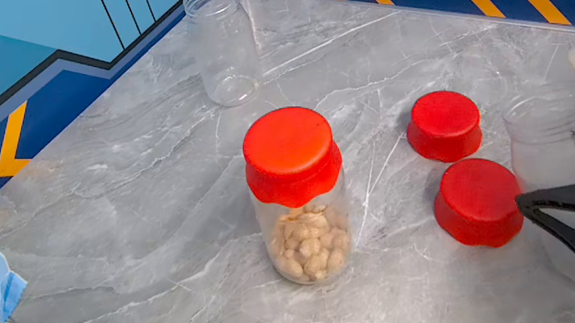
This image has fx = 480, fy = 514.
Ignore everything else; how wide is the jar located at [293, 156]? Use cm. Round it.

The jar located at [293, 156]: about 7 cm.

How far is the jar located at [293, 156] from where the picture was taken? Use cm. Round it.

About 33 cm.

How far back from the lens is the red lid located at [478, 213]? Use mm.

That's 390 mm.

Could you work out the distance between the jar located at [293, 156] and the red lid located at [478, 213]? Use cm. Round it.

Around 17 cm.

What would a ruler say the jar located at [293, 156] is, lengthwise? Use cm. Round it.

Estimated 14 cm.

